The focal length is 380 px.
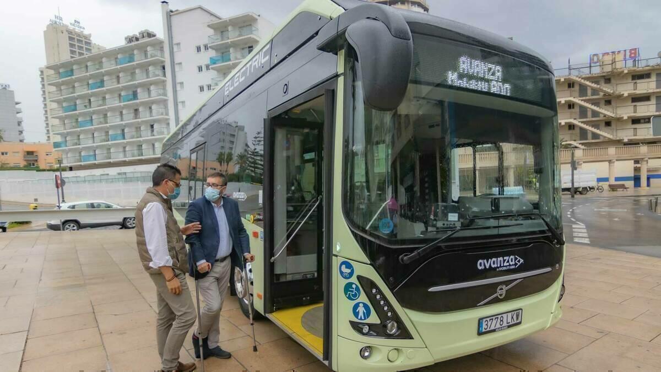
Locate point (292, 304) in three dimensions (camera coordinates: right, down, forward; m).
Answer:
(-0.43, 1.35, 4.36)

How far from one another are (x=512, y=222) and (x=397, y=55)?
1.78m

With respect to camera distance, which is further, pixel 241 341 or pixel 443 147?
pixel 241 341

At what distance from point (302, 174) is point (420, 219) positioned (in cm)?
195

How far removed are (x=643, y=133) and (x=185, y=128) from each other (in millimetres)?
65353

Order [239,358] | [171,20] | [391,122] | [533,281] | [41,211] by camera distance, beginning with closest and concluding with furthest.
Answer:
[391,122] → [533,281] → [239,358] → [41,211] → [171,20]

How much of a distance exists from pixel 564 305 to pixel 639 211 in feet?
67.6

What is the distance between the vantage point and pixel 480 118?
127 inches

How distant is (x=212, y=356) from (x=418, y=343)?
2315mm

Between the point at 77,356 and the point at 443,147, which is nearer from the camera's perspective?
the point at 443,147

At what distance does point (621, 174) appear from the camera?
46875 mm

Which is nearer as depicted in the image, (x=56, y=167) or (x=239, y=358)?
(x=239, y=358)

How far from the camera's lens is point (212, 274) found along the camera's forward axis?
3791 mm

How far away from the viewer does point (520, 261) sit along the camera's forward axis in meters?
3.21

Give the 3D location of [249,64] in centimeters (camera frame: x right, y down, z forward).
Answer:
(-110, -167, 525)

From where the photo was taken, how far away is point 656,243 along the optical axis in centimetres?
1127

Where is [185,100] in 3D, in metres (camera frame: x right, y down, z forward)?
(-20.16, -11.90, 53.47)

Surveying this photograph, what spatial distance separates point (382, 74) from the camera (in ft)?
7.77

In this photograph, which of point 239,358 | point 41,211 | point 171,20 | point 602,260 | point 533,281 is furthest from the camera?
point 171,20

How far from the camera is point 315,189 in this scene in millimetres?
4504

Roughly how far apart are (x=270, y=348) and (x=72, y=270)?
676cm

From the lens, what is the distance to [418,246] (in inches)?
110

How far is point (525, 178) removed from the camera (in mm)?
3434
